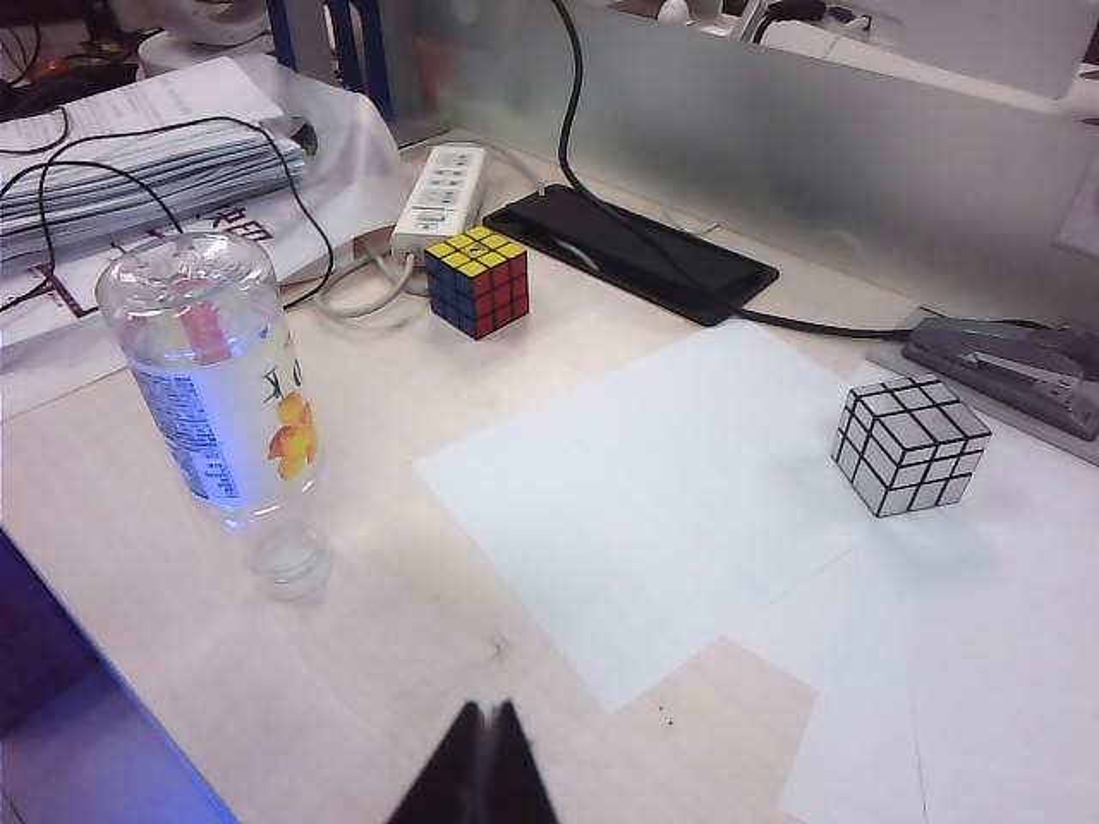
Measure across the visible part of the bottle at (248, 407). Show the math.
True span ≈ 6.2 cm
Edge pixels: (167, 447), (301, 381)
Apparent span = sqrt((301 - 167)^2 + (447 - 381)^2) = 149 px
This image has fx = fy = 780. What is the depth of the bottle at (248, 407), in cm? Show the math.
Depth = focal length * true span / apparent span = 780 * 6.2 / 149 = 32.5 cm
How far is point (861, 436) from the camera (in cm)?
47.5
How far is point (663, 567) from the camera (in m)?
0.448
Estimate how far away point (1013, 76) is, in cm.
64.3
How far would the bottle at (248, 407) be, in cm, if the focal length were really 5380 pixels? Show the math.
Depth = focal length * true span / apparent span = 5380 * 6.2 / 149 = 223.9 cm
